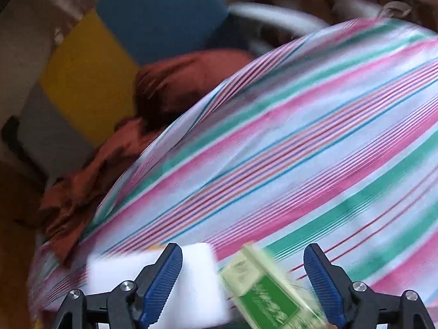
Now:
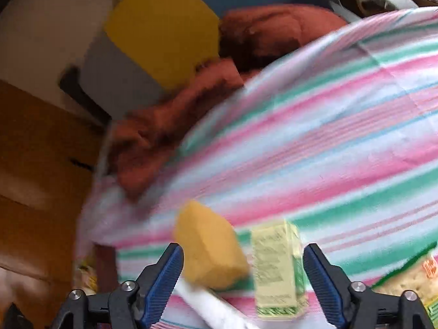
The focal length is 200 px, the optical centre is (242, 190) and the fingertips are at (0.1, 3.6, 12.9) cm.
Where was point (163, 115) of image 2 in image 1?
[78, 185]
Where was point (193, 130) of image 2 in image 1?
[100, 200]
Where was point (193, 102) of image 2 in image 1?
[97, 174]
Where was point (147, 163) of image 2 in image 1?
[70, 230]
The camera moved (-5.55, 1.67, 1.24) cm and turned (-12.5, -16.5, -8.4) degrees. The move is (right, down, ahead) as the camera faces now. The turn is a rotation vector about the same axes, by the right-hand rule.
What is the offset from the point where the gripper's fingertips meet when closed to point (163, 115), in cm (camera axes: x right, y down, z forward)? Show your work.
Same point in image 1: (78, 185)
Lens distortion: too large to triangulate
Depth by eye ≈ 29.2 cm
Right of the camera ≈ -12.9 cm
Down from the camera ≈ -12.2 cm
From the fingertips = (right, down, depth) - fingertips = (-12.9, -12.2, 29.2) - (0.1, 3.6, 12.9) = (-13.0, -15.8, 16.3) cm
Is that point where the fingertips would close? no
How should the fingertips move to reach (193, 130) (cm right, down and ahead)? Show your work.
Same point in image 1: (100, 200)
Lens distortion: too large to triangulate
Depth by eye ≈ 26.1 cm
Right of the camera ≈ -6.7 cm
Down from the camera ≈ -8.4 cm
From the fingertips = (right, down, depth) - fingertips = (-6.7, -8.4, 26.1) - (0.1, 3.6, 12.9) = (-6.8, -12.0, 13.2) cm
Is that point where the fingertips would close? no
